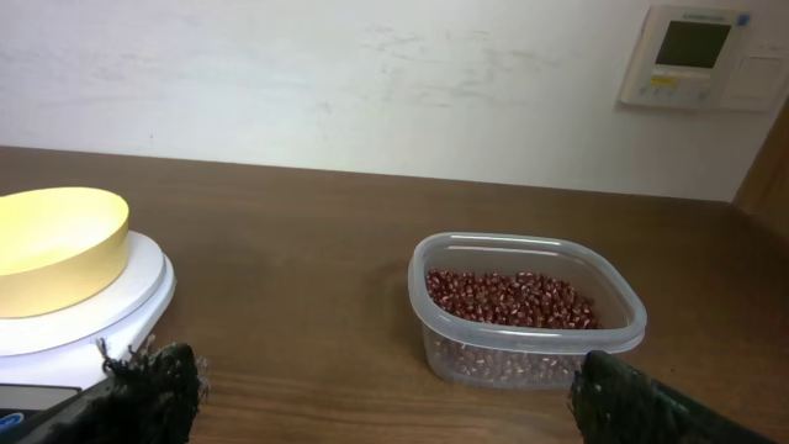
The off-center distance of the scale at pixel 51,358 from the gripper centerline is 225mm to the left.
The approach-axis offset between the TCP and the scale at pixel 51,358 is 127mm.
The lateral shift required before the jaws line up with the pale yellow bowl at pixel 64,223 is 276mm to the left.
